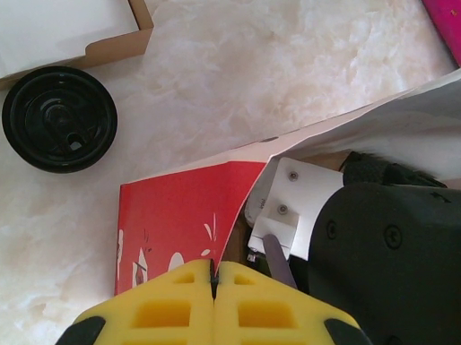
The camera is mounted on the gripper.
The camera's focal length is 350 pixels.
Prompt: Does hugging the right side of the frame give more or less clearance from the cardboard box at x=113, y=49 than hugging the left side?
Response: more

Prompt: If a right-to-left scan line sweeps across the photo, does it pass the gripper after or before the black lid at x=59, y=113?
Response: before

